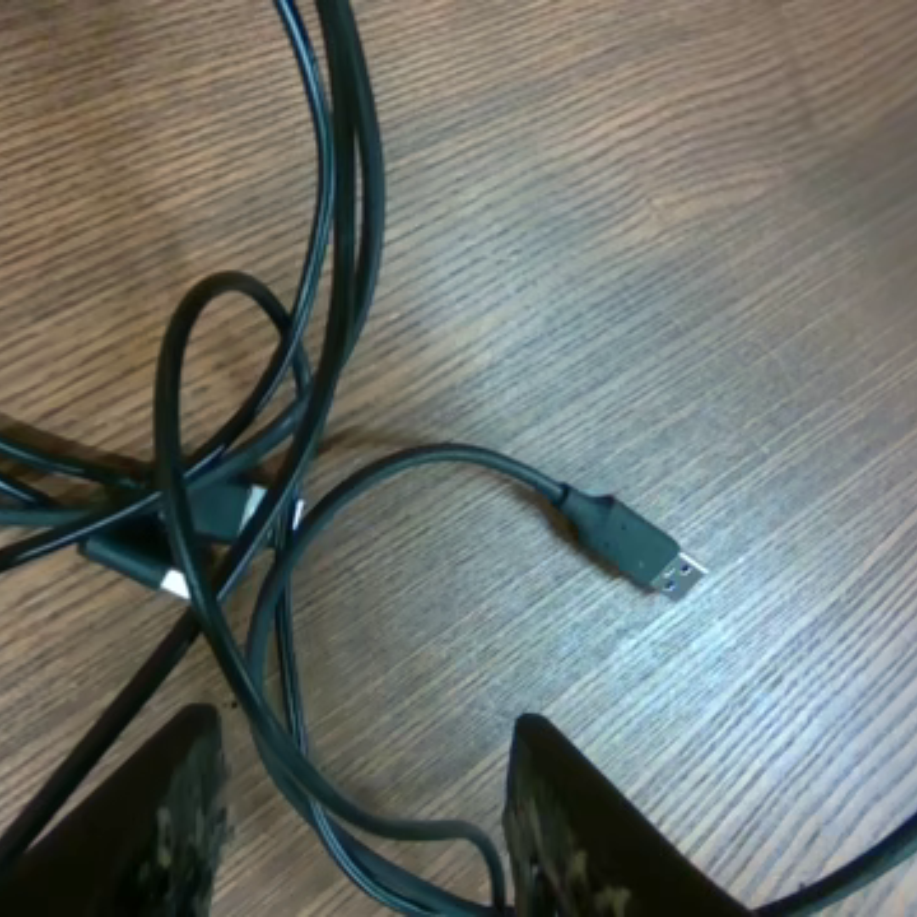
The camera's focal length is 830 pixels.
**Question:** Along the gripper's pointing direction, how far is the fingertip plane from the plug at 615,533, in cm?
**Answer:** Approximately 11 centimetres.

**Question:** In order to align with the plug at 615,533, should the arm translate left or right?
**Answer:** Right, as far as I can tell.

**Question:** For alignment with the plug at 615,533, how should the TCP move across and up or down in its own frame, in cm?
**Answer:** Go 6 centimetres right and 4 centimetres down.

